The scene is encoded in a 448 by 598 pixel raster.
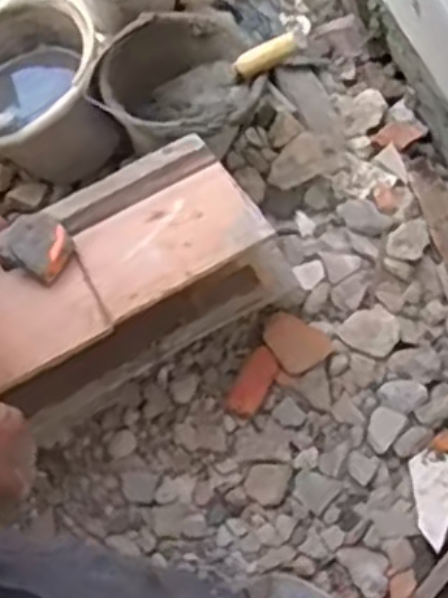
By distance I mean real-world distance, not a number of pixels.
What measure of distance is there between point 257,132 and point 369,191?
227 millimetres

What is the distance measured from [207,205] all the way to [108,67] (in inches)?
12.84

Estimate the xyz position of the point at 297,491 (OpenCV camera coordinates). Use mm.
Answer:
(114, 299, 1369)

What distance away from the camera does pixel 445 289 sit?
1.488 metres

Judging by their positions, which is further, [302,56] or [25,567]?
[302,56]

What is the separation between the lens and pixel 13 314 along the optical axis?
1211 mm

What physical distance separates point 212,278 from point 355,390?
0.319 meters

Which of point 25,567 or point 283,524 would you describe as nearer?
point 25,567

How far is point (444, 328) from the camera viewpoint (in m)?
1.469

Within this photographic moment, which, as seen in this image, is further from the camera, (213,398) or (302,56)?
(302,56)

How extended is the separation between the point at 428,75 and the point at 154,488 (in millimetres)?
800

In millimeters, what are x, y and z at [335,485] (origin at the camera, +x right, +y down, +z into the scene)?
(173, 291, 1372)

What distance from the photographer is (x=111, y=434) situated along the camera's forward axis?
143.3 centimetres

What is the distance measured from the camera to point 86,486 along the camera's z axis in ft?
4.656

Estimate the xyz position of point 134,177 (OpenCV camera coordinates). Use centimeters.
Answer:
(-12.7, -17.3, 131.5)

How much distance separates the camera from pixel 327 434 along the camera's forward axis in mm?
1399

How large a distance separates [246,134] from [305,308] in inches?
13.00

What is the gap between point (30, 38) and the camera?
1530 mm

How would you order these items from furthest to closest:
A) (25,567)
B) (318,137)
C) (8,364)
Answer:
(318,137) > (8,364) > (25,567)

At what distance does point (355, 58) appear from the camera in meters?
1.623

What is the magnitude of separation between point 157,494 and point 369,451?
1.101 feet

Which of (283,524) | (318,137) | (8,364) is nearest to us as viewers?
(8,364)

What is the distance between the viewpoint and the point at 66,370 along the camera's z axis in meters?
1.251
